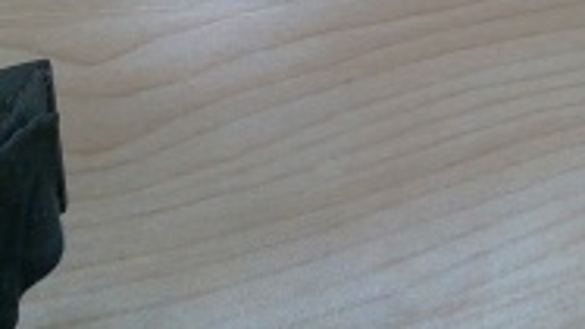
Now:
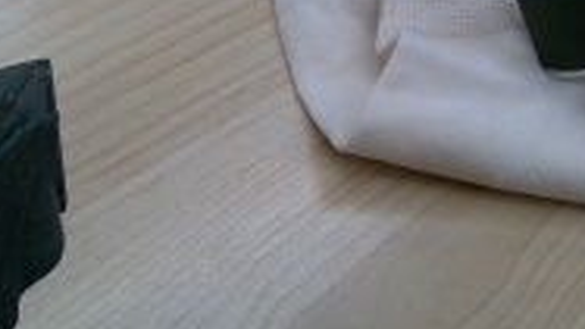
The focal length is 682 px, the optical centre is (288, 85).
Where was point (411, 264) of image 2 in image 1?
out of view
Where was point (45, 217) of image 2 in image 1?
on the gripper
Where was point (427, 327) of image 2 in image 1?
out of view
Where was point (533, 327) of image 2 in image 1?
out of view
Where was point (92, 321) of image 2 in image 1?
out of view
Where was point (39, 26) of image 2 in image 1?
out of view
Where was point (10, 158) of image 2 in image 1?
on the gripper
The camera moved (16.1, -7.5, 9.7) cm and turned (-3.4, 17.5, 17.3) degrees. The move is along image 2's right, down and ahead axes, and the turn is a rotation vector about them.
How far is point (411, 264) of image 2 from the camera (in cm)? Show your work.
Match in image 1: out of view, so can't triangulate
Estimated depth ≈ 14.0 cm
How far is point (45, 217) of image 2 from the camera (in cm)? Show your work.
Match in image 1: it moves with the camera, so can't triangulate
Estimated depth ≈ 8.9 cm
